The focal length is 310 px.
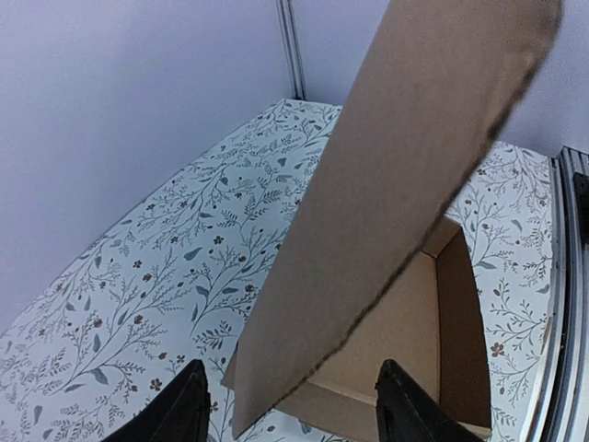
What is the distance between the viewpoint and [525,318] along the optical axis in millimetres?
296

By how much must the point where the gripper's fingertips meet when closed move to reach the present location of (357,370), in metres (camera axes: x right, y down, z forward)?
(0.054, 0.076, 0.143)

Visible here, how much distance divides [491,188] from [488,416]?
1.366 feet

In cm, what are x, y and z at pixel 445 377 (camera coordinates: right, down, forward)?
(14.4, 15.1, 24.3)

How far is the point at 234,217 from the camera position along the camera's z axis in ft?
1.669

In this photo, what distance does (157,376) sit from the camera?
1.052ft

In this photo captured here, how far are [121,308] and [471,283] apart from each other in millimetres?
454

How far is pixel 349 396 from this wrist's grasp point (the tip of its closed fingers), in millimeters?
90

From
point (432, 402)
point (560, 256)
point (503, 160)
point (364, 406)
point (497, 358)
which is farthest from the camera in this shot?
point (503, 160)

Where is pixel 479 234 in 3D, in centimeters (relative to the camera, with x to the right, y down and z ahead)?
(27.5, 2.7, 40.4)

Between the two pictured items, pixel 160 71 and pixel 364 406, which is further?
pixel 160 71

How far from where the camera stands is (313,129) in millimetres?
691

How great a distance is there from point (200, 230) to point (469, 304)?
404 millimetres

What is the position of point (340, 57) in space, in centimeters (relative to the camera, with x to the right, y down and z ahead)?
(12.6, -41.5, 74.7)

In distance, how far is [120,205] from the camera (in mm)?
549

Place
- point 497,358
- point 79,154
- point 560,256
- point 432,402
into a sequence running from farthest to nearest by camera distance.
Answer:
point 79,154
point 560,256
point 497,358
point 432,402

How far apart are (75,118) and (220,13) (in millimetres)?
387

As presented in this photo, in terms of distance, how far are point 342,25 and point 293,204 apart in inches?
19.80

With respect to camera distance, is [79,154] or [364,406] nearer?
[364,406]

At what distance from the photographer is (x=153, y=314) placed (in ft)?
1.277

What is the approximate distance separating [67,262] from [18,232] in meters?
0.117

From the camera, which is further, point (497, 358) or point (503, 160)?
point (503, 160)

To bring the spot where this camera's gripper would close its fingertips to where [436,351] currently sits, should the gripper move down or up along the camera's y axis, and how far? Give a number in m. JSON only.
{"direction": "down", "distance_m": 0.085}

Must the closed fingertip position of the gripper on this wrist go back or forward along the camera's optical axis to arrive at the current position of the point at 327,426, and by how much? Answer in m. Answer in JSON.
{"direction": "forward", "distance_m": 0.096}

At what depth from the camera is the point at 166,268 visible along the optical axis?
0.447 m

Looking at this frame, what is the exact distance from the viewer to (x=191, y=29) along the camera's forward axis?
54.5cm

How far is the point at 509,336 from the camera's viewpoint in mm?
286
